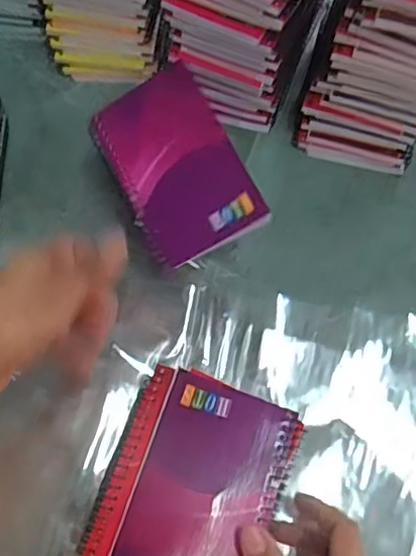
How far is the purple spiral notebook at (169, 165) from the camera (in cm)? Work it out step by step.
Endpoints: (128, 90), (219, 248)
Real size: about 12.6 cm
Size in pixels = sqrt((219 - 128)^2 + (248 - 90)^2) = 182 px
Focal length: about 590 px
Depth = focal length * real size / size in pixels = 590 * 12.6 / 182 = 40.8 cm
